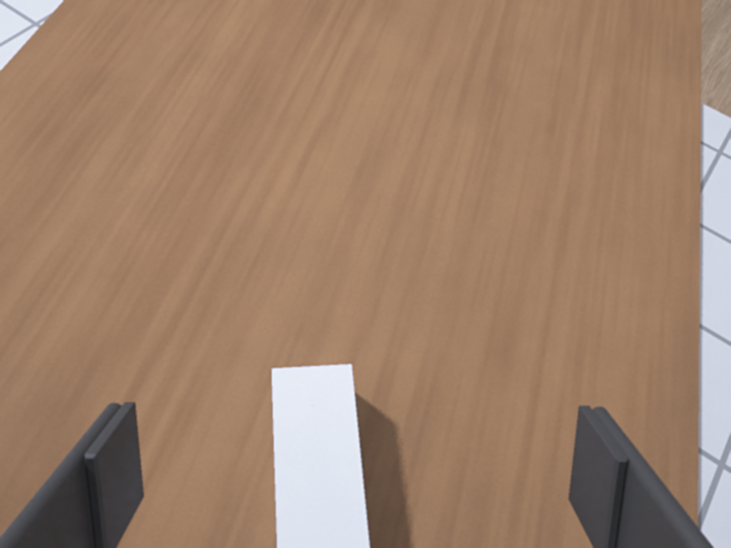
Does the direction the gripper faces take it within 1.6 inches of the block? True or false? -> true
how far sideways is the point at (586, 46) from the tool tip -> right 4.0 inches
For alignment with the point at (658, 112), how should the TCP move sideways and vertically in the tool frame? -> right 4.9 inches, up 2.4 inches
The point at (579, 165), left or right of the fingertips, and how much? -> right 3.4 inches
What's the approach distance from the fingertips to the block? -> 1.3 inches
